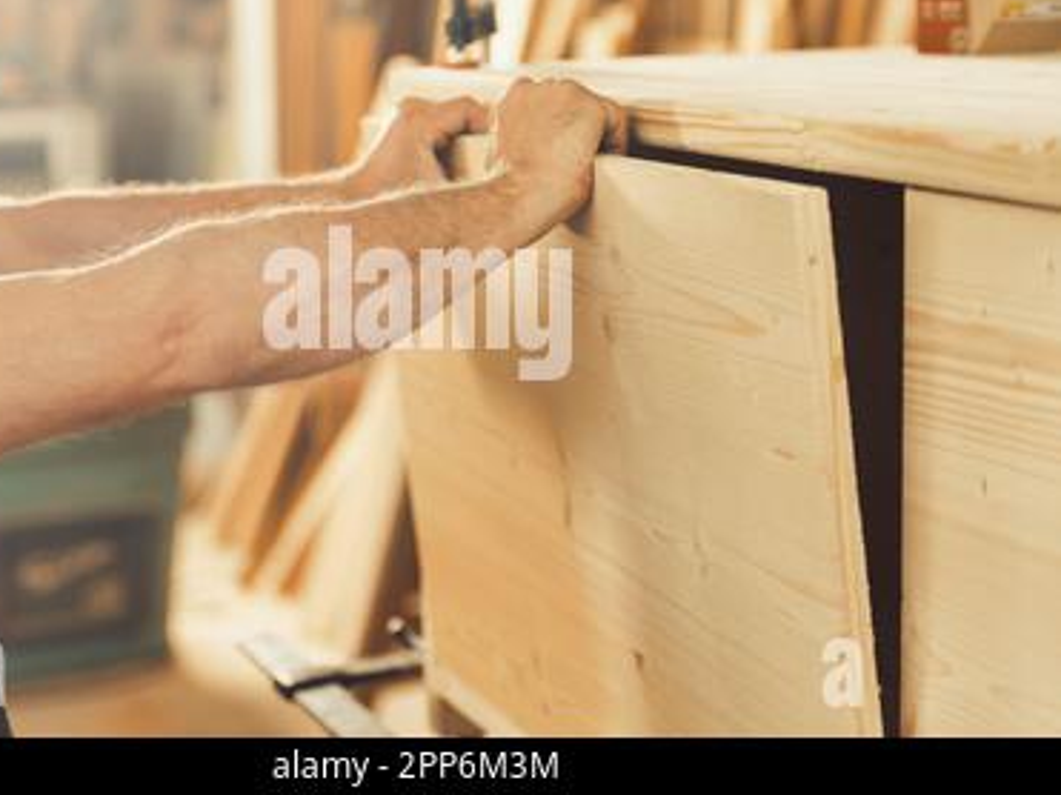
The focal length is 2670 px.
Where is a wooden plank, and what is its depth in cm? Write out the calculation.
Location: (656, 481)
Opposite edges: (593, 733), (724, 178)
Span in the image = sqrt((724 - 593)^2 + (733 - 178)^2) = 570 px
Real span: about 44.2 cm
Distance = focal length * real span / span in the image = 2670 * 44.2 / 570 = 207.0 cm
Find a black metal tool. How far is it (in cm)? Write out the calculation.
Location: (336, 682)
Opposite edges: (241, 650), (418, 676)
Span in the image = sqrt((418 - 241)^2 + (676 - 650)^2) = 179 px
Real span: about 17.3 cm
Distance = focal length * real span / span in the image = 2670 * 17.3 / 179 = 258.1 cm
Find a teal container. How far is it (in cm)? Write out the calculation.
Location: (75, 547)
Opposite edges: (18, 682), (130, 424)
Span in the image = sqrt((130 - 18)^2 + (682 - 424)^2) = 281 px
Real span: about 41.0 cm
Distance = focal length * real span / span in the image = 2670 * 41.0 / 281 = 389.6 cm
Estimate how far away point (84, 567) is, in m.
3.923
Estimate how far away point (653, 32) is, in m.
3.614
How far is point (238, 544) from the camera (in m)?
4.479
